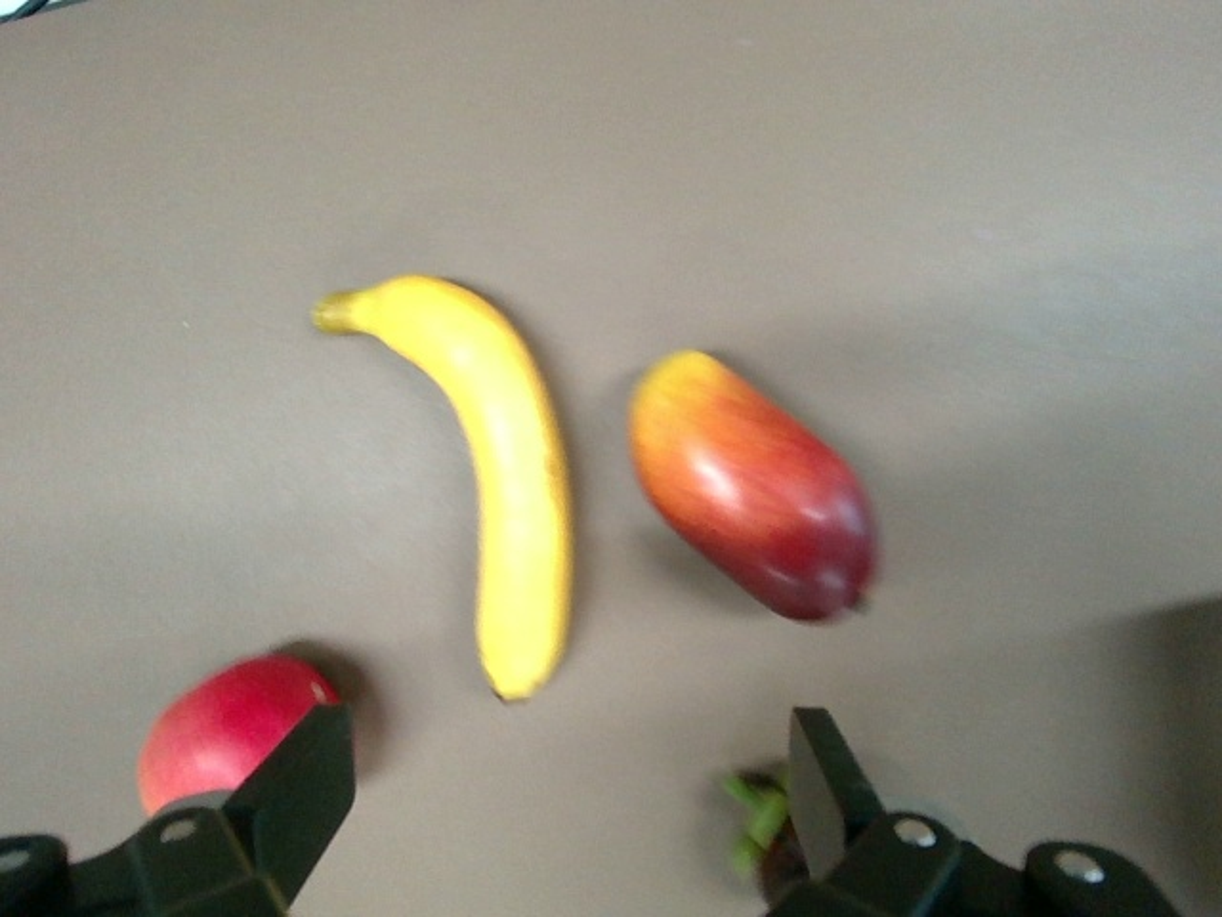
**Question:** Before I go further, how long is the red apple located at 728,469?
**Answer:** 4.5 inches

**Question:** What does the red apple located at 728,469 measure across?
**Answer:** 2.4 inches

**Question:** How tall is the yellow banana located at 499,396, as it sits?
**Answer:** 1.5 inches

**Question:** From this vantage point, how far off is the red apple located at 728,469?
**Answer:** 10.6 inches

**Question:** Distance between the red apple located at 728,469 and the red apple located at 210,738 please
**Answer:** 8.7 inches

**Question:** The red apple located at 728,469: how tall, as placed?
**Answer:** 2.3 inches

